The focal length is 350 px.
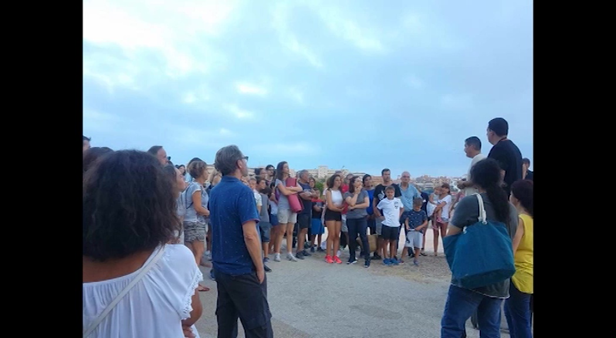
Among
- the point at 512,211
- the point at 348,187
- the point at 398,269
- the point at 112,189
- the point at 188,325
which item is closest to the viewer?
the point at 112,189

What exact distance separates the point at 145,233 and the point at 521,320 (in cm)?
298

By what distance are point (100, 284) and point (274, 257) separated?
6437mm

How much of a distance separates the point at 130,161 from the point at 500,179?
2.59m

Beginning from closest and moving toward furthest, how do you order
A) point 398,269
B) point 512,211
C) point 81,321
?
point 81,321, point 512,211, point 398,269

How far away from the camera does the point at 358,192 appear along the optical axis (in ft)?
24.9

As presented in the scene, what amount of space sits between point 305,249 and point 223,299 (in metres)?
5.62

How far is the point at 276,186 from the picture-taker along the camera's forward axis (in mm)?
7340

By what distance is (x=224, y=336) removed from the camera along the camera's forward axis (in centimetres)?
284

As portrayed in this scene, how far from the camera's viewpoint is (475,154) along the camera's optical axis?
12.3 feet

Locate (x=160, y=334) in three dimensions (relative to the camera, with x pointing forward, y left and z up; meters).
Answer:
(1.28, 0.54, -0.60)

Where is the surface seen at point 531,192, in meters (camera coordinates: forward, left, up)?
(2.85, -1.81, -0.19)

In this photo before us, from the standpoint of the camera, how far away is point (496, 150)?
337cm

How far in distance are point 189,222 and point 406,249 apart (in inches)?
198

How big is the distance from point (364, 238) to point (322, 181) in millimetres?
8350

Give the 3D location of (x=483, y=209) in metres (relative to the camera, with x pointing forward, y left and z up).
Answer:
(2.62, -1.30, -0.30)

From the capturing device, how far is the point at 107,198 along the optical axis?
122cm

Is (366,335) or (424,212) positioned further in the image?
(424,212)

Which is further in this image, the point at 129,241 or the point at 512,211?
the point at 512,211

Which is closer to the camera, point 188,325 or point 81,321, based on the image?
point 81,321

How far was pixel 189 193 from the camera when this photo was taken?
5043 mm

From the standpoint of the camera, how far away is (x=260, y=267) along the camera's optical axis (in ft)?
8.93

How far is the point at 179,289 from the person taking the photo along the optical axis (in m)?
1.34
